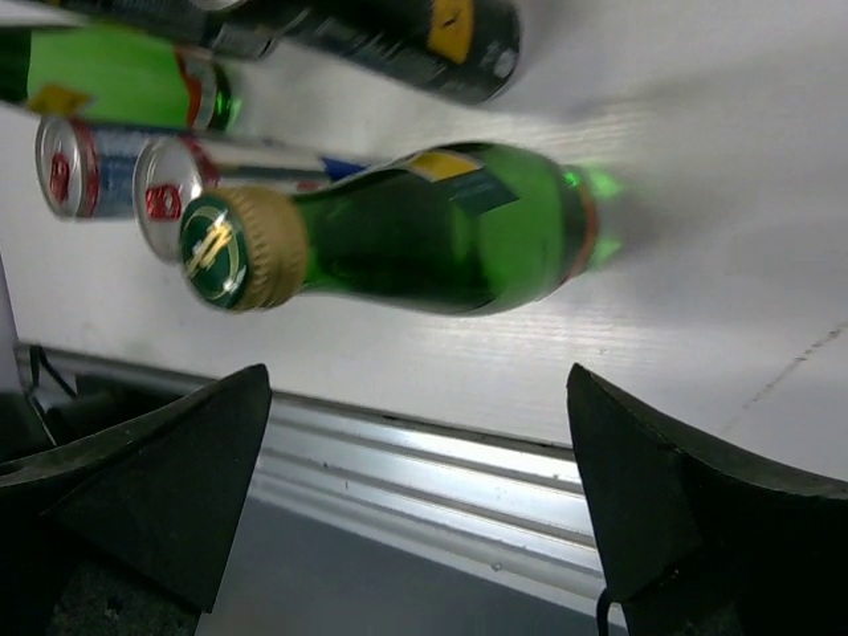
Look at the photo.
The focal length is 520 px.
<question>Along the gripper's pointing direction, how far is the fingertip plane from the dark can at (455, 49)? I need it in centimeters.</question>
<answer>13.6 centimeters</answer>
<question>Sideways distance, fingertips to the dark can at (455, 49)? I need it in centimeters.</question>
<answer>right 1.2 centimeters</answer>
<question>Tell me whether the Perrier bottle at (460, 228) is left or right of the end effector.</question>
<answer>right</answer>
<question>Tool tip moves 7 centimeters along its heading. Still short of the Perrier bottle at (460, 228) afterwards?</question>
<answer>no</answer>
